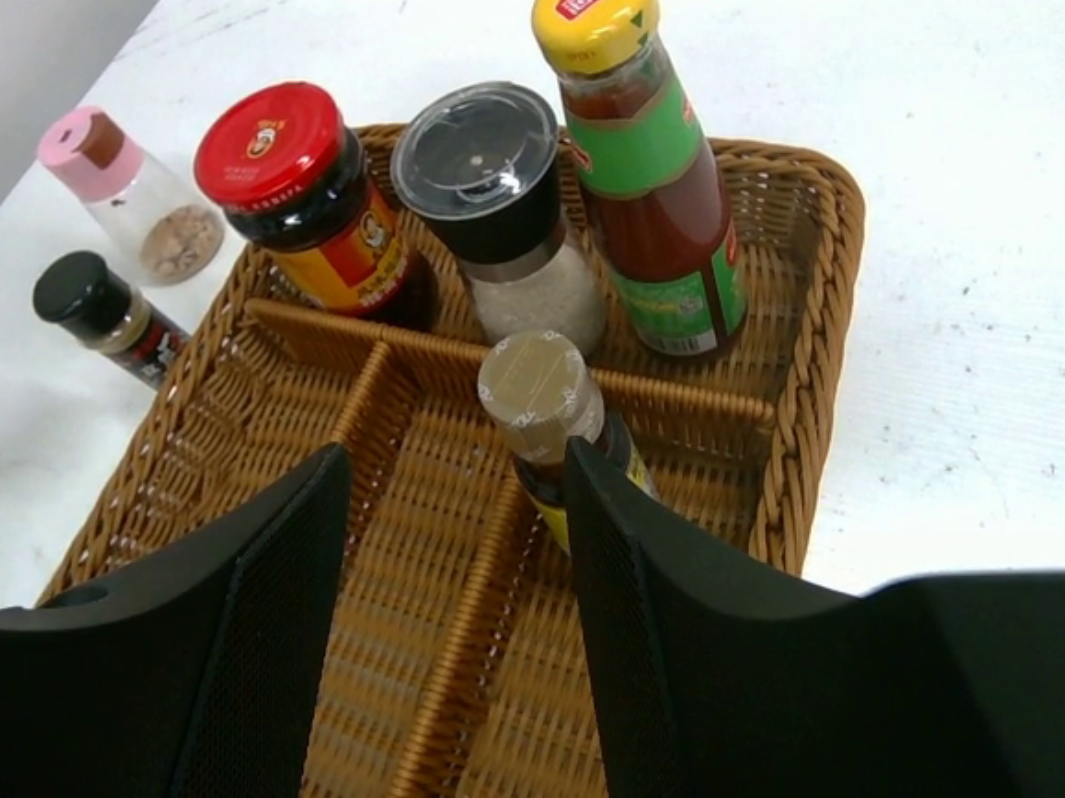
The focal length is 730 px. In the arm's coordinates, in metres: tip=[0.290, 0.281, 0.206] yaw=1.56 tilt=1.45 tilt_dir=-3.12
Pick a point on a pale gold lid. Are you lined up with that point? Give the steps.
Pale gold lid: pixel (543, 401)
Going straight down, the gripper lands at: (608, 641)
Offset right in the picture ≈ 0.014 m, after correcting for the viewing angle (in raw pixels, the point is left of the landing spot)
Offset up in the picture ≈ 0.023 m
Picture right, in the arm's axes = (cos(yaw), sin(yaw)) = (cos(1.56), sin(1.56)) = (0.011, 1.000)
Picture up, in the arm's axes = (-sin(yaw), cos(yaw)) = (-1.000, 0.011)
Move = offset right × picture right + offset up × picture up = 0.014 × (0.011, 1.000) + 0.023 × (-1.000, 0.011) = (-0.023, 0.014) m
New position = tip + move = (0.290, 0.281) + (-0.023, 0.014) = (0.267, 0.295) m
Length of the move = √((-0.023)² + 0.014²) = 0.027 m
Lined up (within 0.02 m)? 0.027 ≥ 0.02, so no
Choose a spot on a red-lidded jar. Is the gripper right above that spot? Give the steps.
Red-lidded jar: pixel (282, 162)
Going straight down, the gripper lands at: (608, 641)
Offset right in the picture ≈ -0.086 m
Offset up in the picture ≈ 0.156 m
Picture right, in the arm's axes = (cos(yaw), sin(yaw)) = (cos(1.56), sin(1.56)) = (0.011, 1.000)
Picture up, in the arm's axes = (-sin(yaw), cos(yaw)) = (-1.000, 0.011)
Move = offset right × picture right + offset up × picture up = -0.086 × (0.011, 1.000) + 0.156 × (-1.000, 0.011) = (-0.157, -0.084) m
New position = tip + move = (0.290, 0.281) + (-0.157, -0.084) = (0.133, 0.197) m
Length of the move = √((-0.157)² + (-0.084)²) = 0.178 m
Lined up (within 0.02 m)? 0.178 ≥ 0.02, so no
